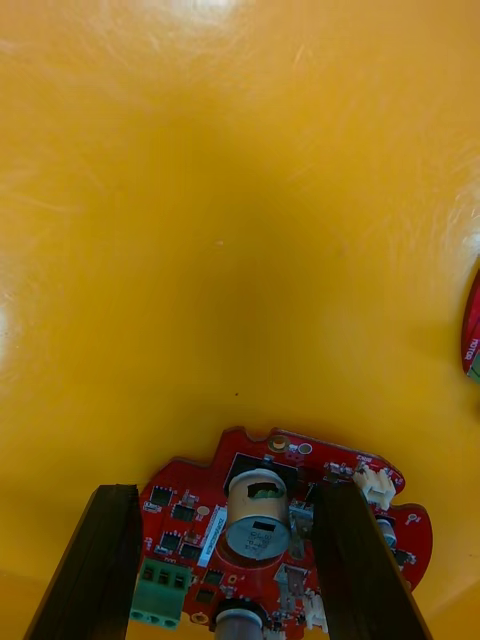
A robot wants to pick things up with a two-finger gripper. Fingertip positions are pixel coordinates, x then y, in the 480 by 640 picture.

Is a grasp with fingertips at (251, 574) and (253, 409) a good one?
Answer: Yes

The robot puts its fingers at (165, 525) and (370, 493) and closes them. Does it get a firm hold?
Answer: Yes

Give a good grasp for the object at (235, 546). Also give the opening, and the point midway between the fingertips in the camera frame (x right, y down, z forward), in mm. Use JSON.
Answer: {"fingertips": [[191, 503], [332, 501]], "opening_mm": 38, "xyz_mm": [8, 52, 107]}

